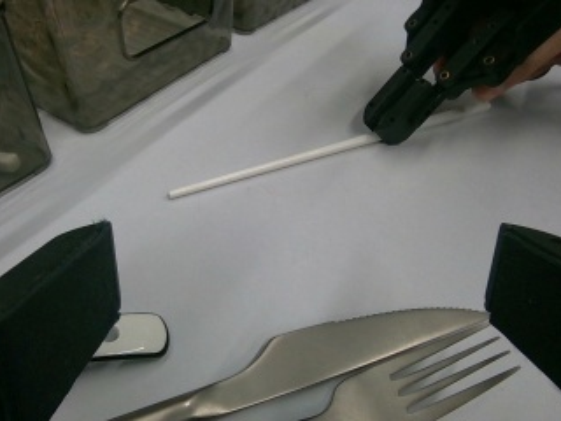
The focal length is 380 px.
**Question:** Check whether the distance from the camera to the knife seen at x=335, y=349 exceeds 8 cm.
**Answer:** Yep.

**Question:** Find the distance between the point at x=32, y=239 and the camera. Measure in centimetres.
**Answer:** Approximately 16.2 cm.

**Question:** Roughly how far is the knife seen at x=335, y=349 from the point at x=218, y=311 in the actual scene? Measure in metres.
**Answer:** About 0.048 m, straight-line.

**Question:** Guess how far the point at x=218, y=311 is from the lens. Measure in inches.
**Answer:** It's about 6.0 in away.

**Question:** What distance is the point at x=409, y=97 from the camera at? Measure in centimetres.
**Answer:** Depth: 22.3 cm.

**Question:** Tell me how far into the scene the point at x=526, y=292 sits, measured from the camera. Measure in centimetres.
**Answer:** Looks like 7.0 cm.

